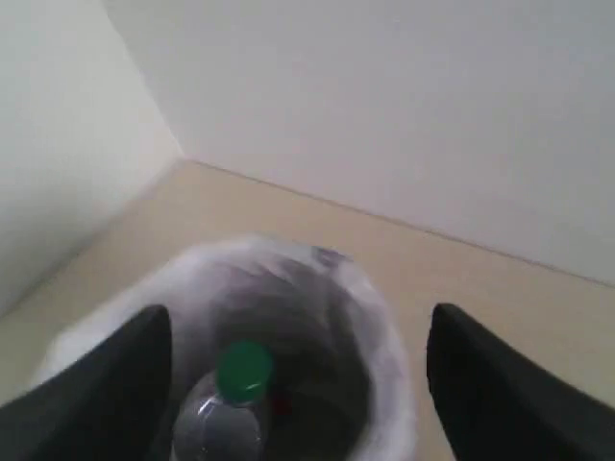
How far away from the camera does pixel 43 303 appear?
30.72 inches

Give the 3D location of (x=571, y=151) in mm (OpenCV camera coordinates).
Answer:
(227, -52, 410)

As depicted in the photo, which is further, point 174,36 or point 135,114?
point 135,114

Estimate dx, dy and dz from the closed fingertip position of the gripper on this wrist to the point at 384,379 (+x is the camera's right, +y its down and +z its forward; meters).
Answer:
(0.047, 0.067, 0.160)

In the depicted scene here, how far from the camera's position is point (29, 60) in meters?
0.623

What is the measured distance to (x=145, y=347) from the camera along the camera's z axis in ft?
0.325

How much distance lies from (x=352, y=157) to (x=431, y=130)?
141 millimetres

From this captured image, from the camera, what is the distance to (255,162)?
2.555 feet

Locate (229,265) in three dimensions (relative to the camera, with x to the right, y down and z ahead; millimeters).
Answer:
(-63, 44, 387)

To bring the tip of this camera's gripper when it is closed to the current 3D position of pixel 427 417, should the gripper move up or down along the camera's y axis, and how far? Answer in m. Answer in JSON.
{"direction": "down", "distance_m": 0.178}

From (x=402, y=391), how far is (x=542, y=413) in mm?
220

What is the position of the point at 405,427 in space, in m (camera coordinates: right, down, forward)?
(0.056, 0.123, 0.272)

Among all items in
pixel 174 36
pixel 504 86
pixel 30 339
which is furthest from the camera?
pixel 30 339

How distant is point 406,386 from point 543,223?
0.309 metres

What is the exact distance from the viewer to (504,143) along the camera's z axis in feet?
1.462

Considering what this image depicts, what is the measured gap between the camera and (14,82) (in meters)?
0.621

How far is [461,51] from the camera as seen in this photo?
0.391 metres

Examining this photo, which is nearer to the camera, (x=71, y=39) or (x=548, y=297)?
(x=548, y=297)

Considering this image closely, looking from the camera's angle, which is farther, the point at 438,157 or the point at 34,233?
the point at 34,233

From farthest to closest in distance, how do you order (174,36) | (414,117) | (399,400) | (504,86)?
(174,36), (414,117), (504,86), (399,400)

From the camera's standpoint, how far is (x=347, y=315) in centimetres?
33.5

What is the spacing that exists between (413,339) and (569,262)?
19.2 cm

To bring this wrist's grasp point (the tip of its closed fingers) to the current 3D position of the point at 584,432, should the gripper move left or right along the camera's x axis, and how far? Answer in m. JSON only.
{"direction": "right", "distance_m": 0.039}

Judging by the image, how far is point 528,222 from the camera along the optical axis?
0.518 meters

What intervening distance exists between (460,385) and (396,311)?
49.6 centimetres

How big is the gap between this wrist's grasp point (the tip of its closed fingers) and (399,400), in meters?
0.177

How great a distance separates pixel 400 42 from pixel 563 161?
0.180 meters
